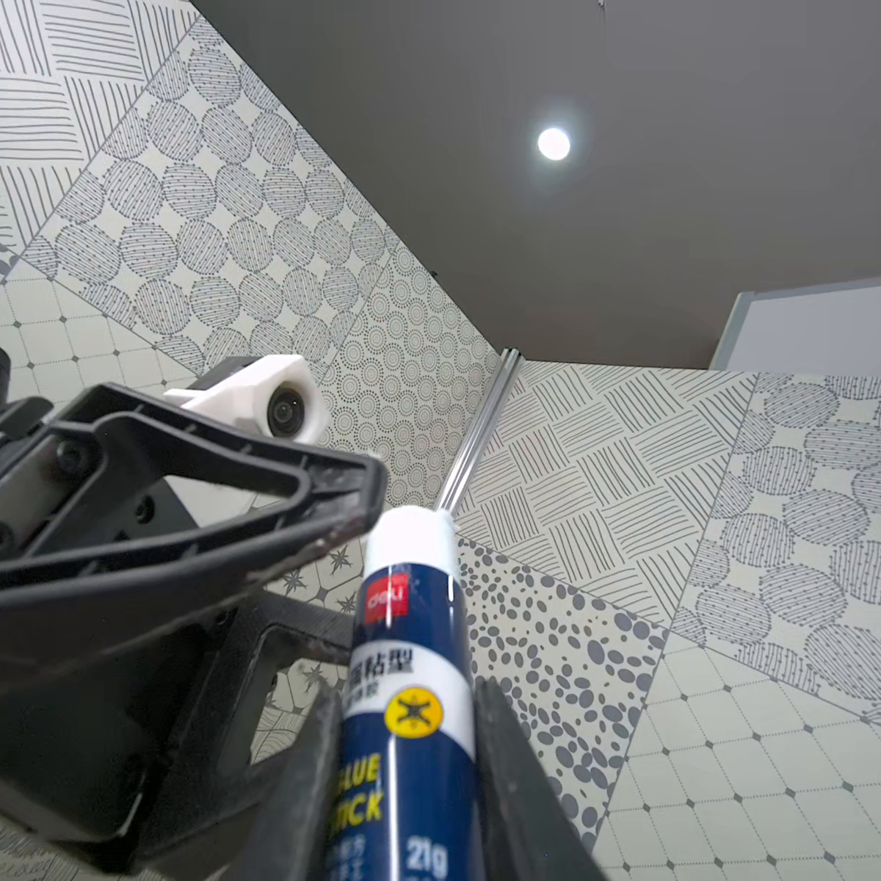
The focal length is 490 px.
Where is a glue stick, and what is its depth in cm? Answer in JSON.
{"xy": [404, 784], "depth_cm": 7.0}
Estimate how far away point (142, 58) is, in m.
0.543
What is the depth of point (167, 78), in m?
0.559
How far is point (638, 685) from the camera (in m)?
0.573
